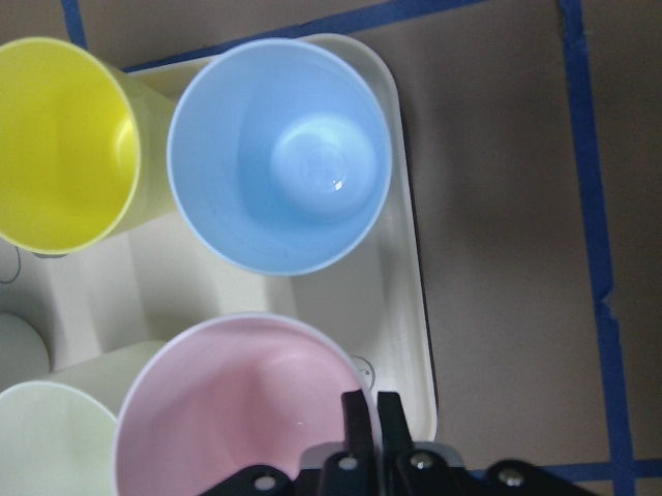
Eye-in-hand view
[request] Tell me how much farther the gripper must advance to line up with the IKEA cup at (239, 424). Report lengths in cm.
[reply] 4.4
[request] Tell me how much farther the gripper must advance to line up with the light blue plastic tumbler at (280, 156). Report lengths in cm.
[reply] 8.6
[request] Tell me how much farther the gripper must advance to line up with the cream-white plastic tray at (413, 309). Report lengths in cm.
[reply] 8.1
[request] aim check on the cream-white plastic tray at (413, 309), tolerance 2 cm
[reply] No.
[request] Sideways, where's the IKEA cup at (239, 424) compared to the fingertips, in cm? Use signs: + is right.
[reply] -5.3
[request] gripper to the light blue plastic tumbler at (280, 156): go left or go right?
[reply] left
